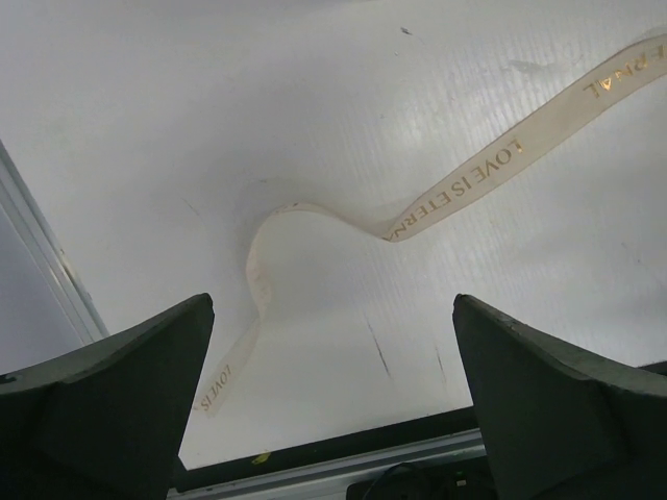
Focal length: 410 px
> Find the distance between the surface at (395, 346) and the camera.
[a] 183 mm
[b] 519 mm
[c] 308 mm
c
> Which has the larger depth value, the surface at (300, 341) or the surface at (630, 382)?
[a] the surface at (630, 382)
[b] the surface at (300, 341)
b
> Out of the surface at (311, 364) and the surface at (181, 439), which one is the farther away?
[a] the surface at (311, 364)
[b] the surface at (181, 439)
a
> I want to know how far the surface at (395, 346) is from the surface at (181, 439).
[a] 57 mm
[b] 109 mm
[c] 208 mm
c
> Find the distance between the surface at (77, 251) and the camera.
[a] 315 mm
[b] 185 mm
a
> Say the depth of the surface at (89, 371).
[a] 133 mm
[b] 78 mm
b
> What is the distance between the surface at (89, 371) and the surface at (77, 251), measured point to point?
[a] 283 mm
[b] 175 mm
a
